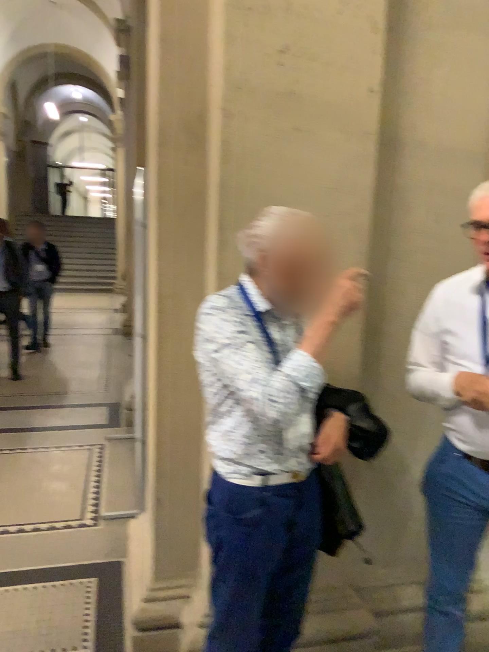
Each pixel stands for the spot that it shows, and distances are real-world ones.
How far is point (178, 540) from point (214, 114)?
1.53m

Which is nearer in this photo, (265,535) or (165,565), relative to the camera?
(265,535)

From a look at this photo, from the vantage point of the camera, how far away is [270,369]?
1338 mm

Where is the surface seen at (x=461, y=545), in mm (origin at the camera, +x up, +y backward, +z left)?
(-674, -1649, -657)

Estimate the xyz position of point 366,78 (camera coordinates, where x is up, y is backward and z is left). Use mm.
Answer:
(808, -1782, -399)

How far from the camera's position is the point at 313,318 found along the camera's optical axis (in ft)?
4.15

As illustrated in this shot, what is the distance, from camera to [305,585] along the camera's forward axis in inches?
65.0

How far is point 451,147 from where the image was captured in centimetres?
198

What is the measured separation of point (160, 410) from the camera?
80.2 inches

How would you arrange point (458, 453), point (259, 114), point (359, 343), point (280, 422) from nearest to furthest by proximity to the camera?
1. point (280, 422)
2. point (458, 453)
3. point (259, 114)
4. point (359, 343)

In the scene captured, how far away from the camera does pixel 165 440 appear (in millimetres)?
2035

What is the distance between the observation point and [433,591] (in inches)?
67.7

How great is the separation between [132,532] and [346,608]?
3.29 ft

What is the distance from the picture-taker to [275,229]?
1340mm

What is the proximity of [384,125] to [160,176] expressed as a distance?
2.67 ft

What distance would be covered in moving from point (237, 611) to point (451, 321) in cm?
101

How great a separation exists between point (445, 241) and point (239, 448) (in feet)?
3.93

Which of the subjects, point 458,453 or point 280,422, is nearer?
point 280,422

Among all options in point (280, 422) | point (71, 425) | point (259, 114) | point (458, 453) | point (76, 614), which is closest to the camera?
point (280, 422)

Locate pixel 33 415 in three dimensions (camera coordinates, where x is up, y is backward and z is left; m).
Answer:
(-0.79, -4.68, 1.84)

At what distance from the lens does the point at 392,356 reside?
206cm

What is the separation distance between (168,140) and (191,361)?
77cm

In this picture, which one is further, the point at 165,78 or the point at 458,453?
the point at 165,78
